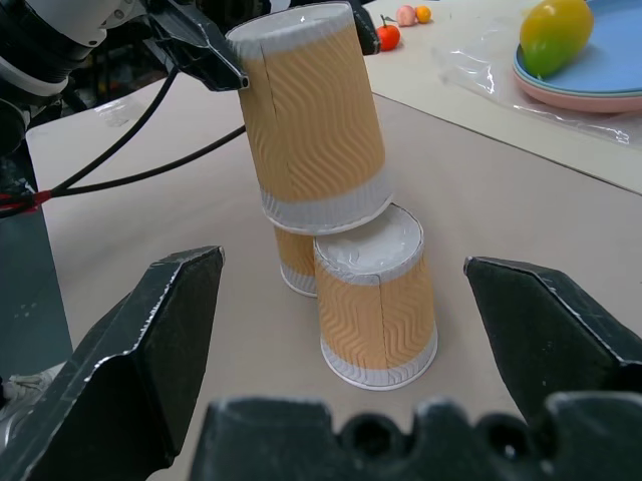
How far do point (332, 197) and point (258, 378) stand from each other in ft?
0.408

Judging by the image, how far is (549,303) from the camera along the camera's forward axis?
2.77 inches

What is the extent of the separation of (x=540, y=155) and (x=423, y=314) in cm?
23.8

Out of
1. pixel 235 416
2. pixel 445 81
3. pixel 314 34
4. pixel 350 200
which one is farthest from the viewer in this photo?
pixel 445 81

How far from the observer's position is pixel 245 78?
0.487 feet

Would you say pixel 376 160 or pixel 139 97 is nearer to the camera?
pixel 376 160

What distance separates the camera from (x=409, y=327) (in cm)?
18.9

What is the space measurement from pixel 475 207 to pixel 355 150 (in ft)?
0.596

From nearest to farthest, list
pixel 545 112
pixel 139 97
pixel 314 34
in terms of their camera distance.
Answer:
pixel 314 34 → pixel 545 112 → pixel 139 97

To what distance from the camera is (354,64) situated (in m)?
0.157

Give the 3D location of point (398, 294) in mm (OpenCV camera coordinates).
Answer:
(35, 25, 174)

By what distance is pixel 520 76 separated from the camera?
1.351 ft

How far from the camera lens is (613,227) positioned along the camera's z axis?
275 millimetres

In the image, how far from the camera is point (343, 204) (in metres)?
0.176

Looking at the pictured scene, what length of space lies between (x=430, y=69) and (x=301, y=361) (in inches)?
17.29

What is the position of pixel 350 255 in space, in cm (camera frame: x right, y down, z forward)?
(1.5, 0.8, 17.7)

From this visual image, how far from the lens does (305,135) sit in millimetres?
160

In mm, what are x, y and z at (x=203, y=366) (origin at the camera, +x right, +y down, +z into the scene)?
(-23, 26, 80)

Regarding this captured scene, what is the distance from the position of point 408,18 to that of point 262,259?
562 mm

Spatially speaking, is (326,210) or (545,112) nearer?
(326,210)

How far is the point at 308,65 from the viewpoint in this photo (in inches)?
5.79

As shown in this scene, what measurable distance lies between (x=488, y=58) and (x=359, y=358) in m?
0.441

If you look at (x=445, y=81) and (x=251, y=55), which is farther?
(x=445, y=81)
